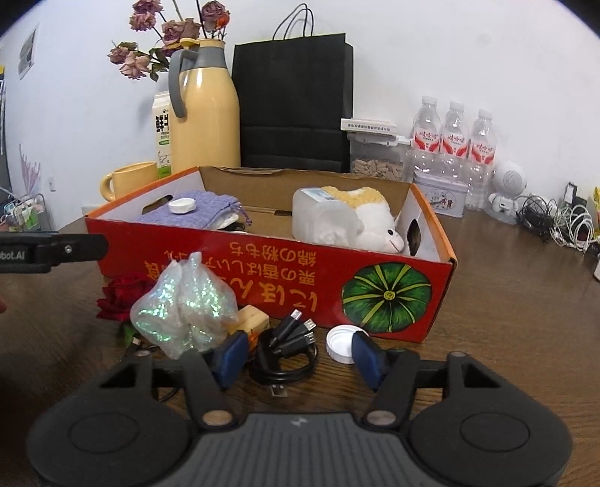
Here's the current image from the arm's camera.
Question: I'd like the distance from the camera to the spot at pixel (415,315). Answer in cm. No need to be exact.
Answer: 18

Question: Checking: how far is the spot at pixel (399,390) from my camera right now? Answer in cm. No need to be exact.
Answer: 7

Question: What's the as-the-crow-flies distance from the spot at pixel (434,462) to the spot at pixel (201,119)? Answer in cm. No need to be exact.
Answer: 51

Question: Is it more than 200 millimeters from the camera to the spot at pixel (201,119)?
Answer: Yes.

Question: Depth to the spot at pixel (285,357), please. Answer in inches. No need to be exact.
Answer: 7

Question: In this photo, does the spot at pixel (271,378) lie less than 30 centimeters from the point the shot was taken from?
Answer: Yes.

